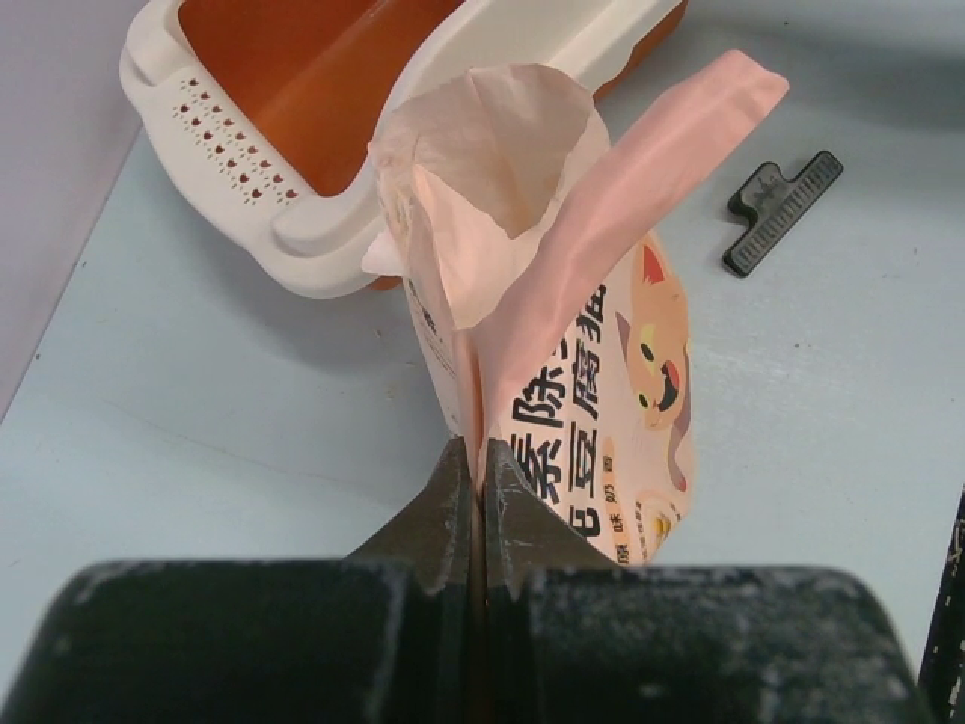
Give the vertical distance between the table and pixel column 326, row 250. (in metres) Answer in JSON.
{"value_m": 0.117}
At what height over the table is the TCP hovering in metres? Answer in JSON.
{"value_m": 0.259}
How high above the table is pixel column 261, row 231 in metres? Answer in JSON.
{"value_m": 0.111}
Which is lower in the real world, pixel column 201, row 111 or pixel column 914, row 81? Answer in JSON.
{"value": "pixel column 914, row 81"}
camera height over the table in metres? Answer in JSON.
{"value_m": 0.405}
